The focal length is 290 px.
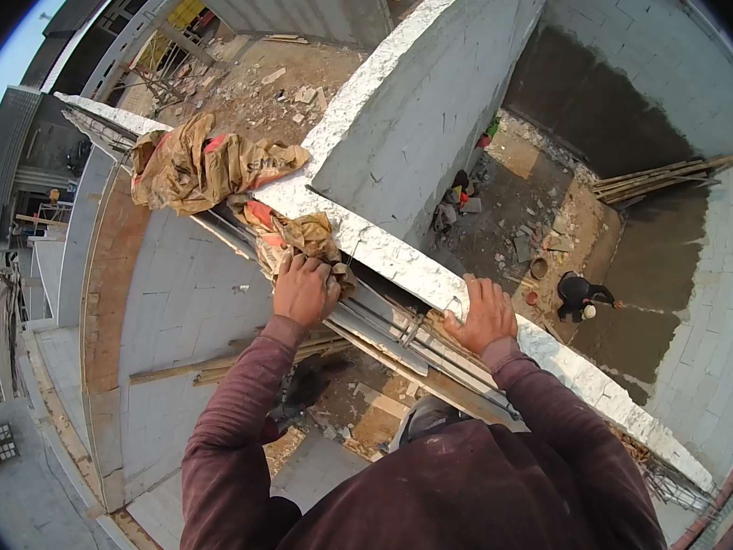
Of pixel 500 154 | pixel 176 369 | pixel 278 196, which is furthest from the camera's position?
pixel 500 154

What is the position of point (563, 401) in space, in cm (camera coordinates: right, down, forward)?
(26.2, 16.3, 28.7)

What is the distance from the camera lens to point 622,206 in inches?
145.85

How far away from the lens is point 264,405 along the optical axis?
34.9cm

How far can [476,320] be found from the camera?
1.461 feet

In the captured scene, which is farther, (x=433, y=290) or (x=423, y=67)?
(x=423, y=67)

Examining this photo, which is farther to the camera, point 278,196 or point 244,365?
point 278,196

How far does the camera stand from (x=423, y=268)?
0.502 m

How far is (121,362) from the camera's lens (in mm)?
1144

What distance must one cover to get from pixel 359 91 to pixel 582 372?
730 mm

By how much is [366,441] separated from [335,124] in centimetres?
529.2

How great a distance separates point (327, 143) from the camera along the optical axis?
0.533m

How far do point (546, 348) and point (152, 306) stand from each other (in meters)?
1.738

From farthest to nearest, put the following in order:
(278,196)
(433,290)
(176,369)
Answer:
(176,369), (278,196), (433,290)

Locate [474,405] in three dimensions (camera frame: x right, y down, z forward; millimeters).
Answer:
(225, 269, 526)

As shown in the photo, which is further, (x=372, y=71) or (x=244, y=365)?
(x=372, y=71)

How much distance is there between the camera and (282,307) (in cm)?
43.4

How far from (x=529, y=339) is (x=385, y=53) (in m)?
0.672

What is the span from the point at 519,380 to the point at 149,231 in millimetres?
1450

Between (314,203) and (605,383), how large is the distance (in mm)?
705

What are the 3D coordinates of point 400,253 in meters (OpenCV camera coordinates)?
(0.060, -0.039, 0.511)

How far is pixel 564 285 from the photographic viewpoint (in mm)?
3717

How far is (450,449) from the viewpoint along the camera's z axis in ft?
0.931
